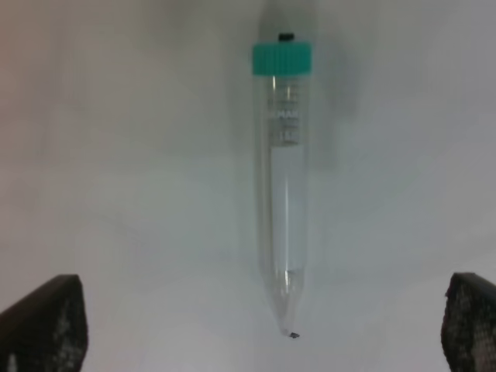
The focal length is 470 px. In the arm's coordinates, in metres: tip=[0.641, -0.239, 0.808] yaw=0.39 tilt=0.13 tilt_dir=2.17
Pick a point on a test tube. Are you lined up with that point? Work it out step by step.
Test tube: pixel (283, 194)
Going straight down, the gripper lands at: (261, 209)
Gap right in the picture ≈ 0.008 m
Gap up in the picture ≈ 0.007 m
Picture right, in the arm's axes = (cos(yaw), sin(yaw)) = (cos(0.39), sin(0.39)) = (0.925, 0.380)
Picture up, in the arm's axes = (-sin(yaw), cos(yaw)) = (-0.380, 0.925)
Move = gap right × picture right + gap up × picture up = 0.008 × (0.925, 0.380) + 0.007 × (-0.380, 0.925) = (0.005, 0.010) m
Goal = tip + move = (0.641, -0.239) + (0.005, 0.010) = (0.646, -0.229) m
Distance to move = √(0.005² + 0.010²) = 0.011 m
Lined up (within 0.02 m)? 0.011 < 0.02, so yes
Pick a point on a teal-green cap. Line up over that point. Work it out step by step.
Teal-green cap: pixel (281, 59)
Going straight down, the gripper lands at: (261, 209)
Gap right in the picture ≈ 0.007 m
Gap up in the picture ≈ 0.062 m
Picture right, in the arm's axes = (cos(yaw), sin(yaw)) = (cos(0.39), sin(0.39)) = (0.925, 0.380)
Picture up, in the arm's axes = (-sin(yaw), cos(yaw)) = (-0.380, 0.925)
Move = gap right × picture right + gap up × picture up = 0.007 × (0.925, 0.380) + 0.062 × (-0.380, 0.925) = (-0.017, 0.060) m
Goal = tip + move = (0.641, -0.239) + (-0.017, 0.060) = (0.624, -0.179) m
Distance to move = √((-0.017)² + 0.060²) = 0.062 m
Lined up to begin with (within 0.02 m)? 0.062 ≥ 0.02, so no
